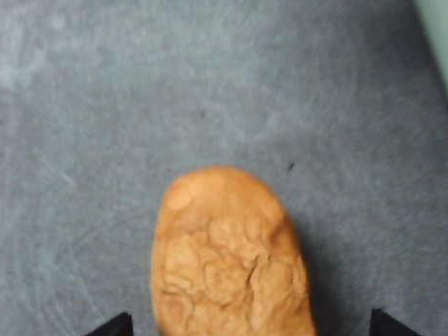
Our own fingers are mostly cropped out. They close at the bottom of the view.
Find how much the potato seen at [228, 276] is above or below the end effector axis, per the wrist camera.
up: 0.4 inches
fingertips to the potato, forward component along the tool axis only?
0.5 inches
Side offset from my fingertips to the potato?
left: 0.3 inches
